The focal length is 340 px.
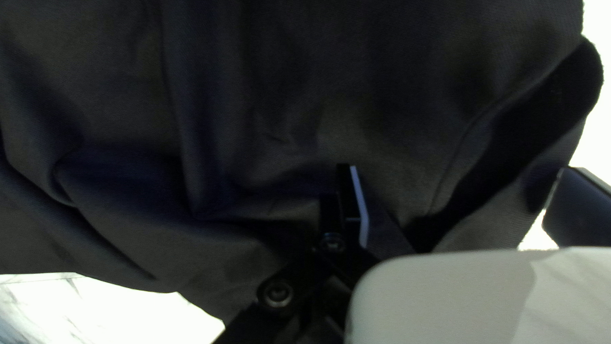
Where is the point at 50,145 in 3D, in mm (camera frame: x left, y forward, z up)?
(140, 191, 20)

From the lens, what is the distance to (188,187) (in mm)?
194

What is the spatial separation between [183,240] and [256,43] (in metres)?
0.11

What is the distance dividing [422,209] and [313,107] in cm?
7.8

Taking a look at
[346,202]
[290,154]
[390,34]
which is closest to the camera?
[346,202]

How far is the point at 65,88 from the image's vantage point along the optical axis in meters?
0.19

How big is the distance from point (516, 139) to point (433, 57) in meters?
0.05

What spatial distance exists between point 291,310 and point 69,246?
0.18 meters

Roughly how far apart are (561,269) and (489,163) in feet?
0.30

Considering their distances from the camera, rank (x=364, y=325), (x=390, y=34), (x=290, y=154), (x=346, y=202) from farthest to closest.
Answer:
1. (x=290, y=154)
2. (x=390, y=34)
3. (x=346, y=202)
4. (x=364, y=325)

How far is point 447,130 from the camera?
156mm

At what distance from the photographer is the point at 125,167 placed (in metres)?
0.20

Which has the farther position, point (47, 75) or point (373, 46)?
point (47, 75)

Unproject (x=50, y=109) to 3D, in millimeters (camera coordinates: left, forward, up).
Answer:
(139, 189, 39)

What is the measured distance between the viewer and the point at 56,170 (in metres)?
0.19

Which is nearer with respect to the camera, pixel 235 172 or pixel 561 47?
pixel 561 47

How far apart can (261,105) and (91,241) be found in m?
0.13

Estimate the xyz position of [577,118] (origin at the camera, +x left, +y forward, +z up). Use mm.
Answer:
(-103, 134, 24)

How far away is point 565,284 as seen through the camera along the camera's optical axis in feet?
0.24

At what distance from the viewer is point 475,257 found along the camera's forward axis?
0.268 feet

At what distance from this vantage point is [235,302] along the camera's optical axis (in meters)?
0.21

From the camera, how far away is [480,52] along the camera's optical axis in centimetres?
13.4

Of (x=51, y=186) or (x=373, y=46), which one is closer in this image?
(x=373, y=46)
